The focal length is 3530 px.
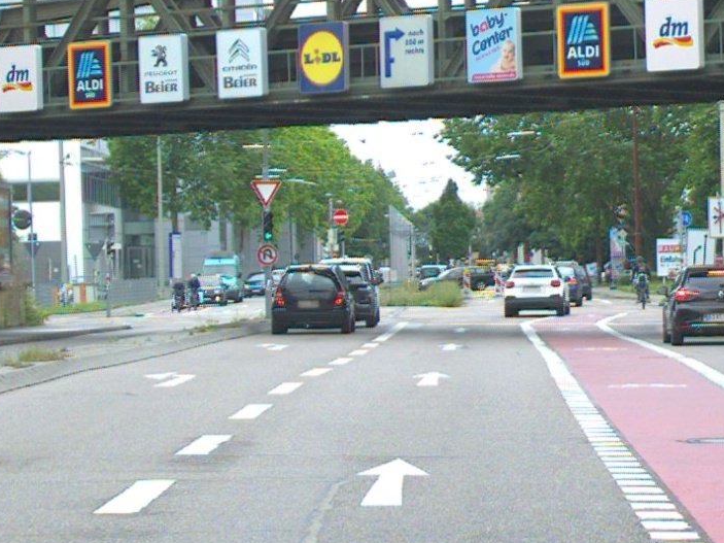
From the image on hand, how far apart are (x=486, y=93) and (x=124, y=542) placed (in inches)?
2184

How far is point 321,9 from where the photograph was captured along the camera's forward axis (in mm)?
76459

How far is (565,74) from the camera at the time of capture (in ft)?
237

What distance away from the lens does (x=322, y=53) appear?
254ft

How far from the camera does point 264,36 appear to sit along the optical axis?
76.6m

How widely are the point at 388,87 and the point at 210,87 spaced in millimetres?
4620

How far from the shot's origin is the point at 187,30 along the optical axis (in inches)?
3082

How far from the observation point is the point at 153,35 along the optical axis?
79111mm

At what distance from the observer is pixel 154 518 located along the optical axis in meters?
20.0

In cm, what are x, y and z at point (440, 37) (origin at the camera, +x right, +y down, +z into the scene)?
(164, -486, 7378)

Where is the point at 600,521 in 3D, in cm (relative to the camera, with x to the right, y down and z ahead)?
(133, 138, 1960)

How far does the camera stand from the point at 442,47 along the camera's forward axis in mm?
73941

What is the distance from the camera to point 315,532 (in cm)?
1888

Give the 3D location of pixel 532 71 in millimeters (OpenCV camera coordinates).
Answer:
(3511, -4079, 72448)
